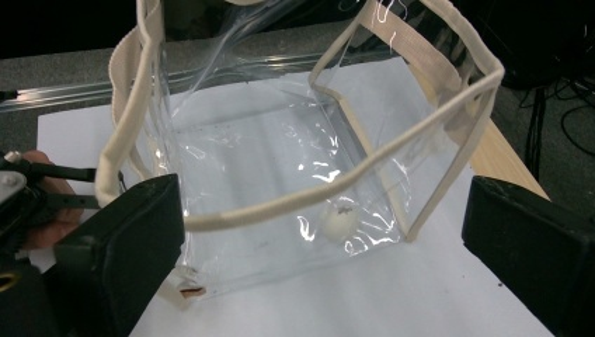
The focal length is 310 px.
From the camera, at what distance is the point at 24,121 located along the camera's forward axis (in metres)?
1.107

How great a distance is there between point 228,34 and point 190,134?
0.532 ft

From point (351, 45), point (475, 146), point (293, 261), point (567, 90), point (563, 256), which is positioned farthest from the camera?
point (567, 90)

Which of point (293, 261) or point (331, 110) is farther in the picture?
point (331, 110)

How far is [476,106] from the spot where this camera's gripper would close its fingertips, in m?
0.146

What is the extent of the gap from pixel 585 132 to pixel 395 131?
1.387 metres

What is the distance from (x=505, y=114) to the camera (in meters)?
1.296

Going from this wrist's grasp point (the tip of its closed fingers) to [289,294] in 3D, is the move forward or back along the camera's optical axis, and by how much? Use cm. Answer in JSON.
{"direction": "forward", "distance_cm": 18.6}

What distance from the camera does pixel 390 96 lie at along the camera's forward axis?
1.432ft

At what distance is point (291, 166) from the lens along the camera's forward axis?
0.369 meters

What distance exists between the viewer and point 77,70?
1.240 m

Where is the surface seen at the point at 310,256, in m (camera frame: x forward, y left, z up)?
(0.319, -0.014, -0.092)

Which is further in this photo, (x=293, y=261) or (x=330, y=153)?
(x=330, y=153)

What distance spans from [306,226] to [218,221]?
0.765 feet

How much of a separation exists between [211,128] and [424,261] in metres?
0.293

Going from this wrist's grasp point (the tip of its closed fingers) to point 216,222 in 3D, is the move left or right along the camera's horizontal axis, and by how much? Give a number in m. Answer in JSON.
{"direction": "left", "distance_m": 0.038}

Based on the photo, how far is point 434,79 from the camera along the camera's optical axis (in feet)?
0.918

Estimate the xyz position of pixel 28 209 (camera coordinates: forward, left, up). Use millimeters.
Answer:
(209, 185, -29)

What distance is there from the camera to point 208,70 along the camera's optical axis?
0.299 meters

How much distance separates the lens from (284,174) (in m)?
0.363

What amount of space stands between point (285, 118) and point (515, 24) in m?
1.369

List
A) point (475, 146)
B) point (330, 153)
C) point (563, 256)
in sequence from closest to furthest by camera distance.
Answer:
point (563, 256) < point (475, 146) < point (330, 153)

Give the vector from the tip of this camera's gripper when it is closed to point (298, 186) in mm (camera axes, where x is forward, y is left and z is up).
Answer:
(246, 7, -15)

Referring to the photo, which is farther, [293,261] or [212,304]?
[293,261]

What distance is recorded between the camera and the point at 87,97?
1.183 m

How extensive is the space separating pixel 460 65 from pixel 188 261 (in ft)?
0.994

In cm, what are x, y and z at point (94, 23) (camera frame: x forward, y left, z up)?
(111.7, 74.6, 53.5)
